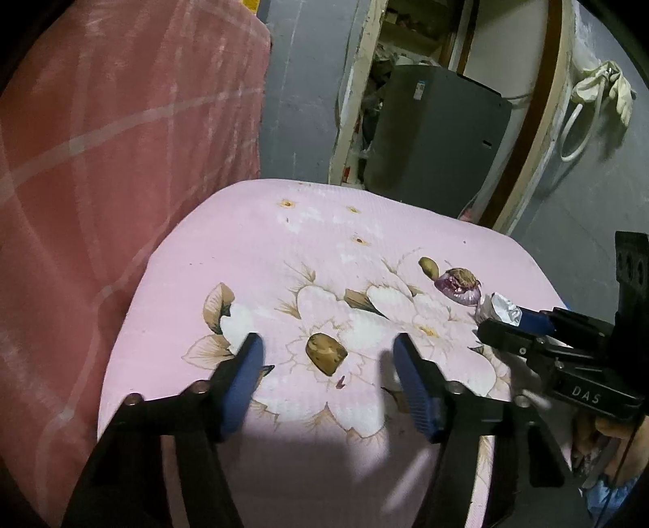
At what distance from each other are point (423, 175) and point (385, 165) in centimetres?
25.7

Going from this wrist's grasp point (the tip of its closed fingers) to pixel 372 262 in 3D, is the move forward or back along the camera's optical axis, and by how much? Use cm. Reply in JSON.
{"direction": "forward", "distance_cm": 6.5}

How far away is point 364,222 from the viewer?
23.5cm

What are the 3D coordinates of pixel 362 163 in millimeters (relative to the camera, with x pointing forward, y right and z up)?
(1513, 236, 724)

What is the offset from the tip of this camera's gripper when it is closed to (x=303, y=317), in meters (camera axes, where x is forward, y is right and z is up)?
(0.005, -0.012, 0.011)

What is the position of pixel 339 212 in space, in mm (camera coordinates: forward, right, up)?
(234, 13, 59)

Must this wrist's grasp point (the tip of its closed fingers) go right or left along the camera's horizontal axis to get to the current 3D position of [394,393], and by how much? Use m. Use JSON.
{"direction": "right", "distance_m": 0.035}

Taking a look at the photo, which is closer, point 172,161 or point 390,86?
point 172,161

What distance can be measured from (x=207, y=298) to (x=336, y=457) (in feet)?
0.351

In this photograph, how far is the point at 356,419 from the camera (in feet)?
0.324

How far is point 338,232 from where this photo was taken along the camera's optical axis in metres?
0.210

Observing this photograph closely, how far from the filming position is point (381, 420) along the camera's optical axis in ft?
0.326

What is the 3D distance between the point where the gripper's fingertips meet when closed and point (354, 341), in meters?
0.016

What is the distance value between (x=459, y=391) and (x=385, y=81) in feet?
5.235

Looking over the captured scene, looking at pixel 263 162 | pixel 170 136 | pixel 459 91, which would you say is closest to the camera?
pixel 170 136

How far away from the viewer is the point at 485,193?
3.400ft

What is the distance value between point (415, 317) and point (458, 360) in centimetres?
4.2

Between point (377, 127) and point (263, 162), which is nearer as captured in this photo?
point (263, 162)

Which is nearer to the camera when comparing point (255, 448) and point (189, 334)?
point (255, 448)

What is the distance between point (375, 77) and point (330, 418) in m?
1.660

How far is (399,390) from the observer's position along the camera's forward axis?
0.370 ft

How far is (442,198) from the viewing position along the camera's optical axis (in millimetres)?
1117

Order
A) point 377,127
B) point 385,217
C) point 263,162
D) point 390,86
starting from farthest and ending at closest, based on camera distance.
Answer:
point 377,127, point 390,86, point 263,162, point 385,217

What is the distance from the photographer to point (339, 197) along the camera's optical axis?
10.05 inches

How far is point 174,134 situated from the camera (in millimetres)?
160

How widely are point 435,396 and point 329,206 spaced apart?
198 mm

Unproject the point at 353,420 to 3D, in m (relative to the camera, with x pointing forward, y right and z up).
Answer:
(0.098, 0.013, -0.066)
